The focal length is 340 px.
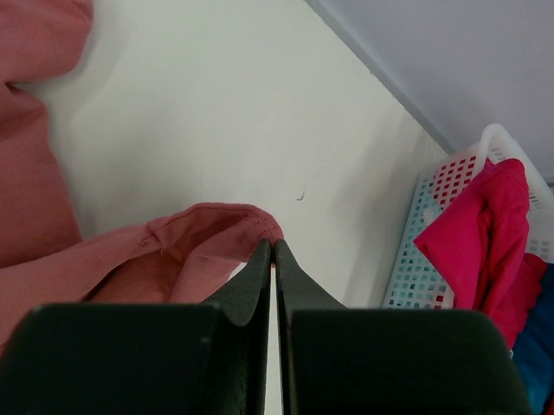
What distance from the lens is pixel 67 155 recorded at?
0.25 m

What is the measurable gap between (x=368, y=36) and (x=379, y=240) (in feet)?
0.85

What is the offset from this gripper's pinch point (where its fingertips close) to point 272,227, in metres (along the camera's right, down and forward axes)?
(0.000, -0.008, 0.019)

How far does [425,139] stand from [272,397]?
477 millimetres

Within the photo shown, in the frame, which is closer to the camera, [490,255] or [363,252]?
[490,255]

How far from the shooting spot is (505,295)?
377 mm

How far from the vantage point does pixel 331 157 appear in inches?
15.30

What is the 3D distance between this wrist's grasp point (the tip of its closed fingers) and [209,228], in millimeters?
63

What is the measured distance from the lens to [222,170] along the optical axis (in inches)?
12.34

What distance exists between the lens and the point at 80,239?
0.23 meters

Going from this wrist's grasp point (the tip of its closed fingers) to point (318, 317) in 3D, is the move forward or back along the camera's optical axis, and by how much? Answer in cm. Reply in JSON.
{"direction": "back", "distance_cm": 11.6}

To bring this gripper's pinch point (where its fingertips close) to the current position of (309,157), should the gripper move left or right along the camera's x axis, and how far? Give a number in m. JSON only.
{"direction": "right", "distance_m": 0.037}

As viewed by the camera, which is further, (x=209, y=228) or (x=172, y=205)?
(x=172, y=205)

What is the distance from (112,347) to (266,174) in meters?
0.31

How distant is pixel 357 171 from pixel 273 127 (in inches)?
4.97

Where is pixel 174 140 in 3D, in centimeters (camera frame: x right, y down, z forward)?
(-8.9, -5.7, 29.1)

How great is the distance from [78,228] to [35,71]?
10.4 cm

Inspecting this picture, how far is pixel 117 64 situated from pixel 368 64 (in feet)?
1.01

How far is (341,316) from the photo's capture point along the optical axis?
33mm

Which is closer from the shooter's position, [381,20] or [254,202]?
[254,202]

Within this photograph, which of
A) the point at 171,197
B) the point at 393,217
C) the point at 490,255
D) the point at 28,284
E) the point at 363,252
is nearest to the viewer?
the point at 28,284

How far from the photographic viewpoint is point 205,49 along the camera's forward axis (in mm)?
311

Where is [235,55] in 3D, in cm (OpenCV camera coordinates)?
(-4.1, -14.7, 32.7)

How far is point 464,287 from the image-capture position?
30.3 cm

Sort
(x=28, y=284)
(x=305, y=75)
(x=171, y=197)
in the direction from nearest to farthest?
(x=28, y=284), (x=171, y=197), (x=305, y=75)

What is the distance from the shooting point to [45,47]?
0.21 meters

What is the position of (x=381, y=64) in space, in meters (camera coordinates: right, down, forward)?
(0.138, -0.192, 0.453)
